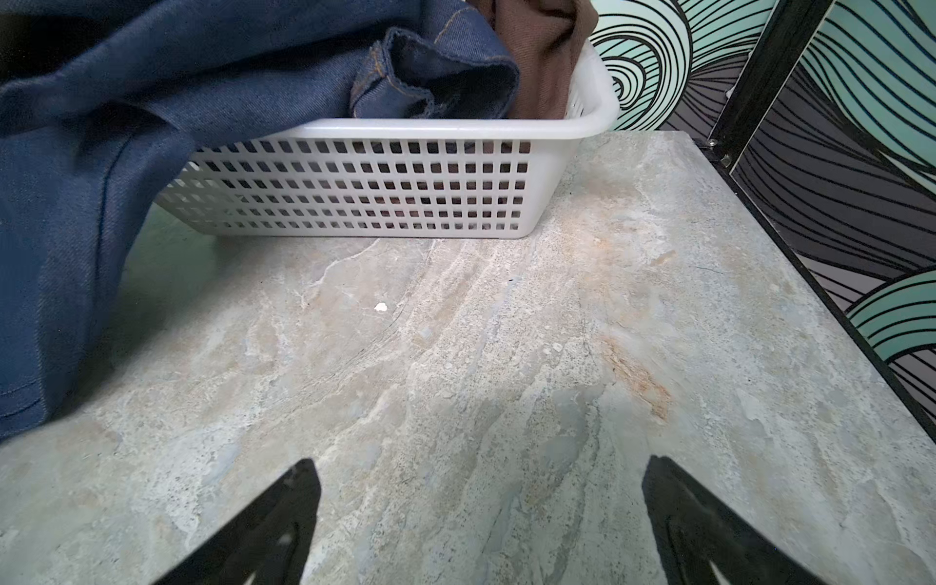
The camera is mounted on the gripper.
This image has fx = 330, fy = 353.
Query: To get to the cloth at <170, 76>, must the white perforated basket at <333, 177> move right or left in the picture?
(1) right
(2) left
Result: (2)
Query: Down or up in the picture: which way must the white perforated basket at <333, 177> go to end up at the cloth at <170, 76>?
(1) down
(2) up
Result: (2)
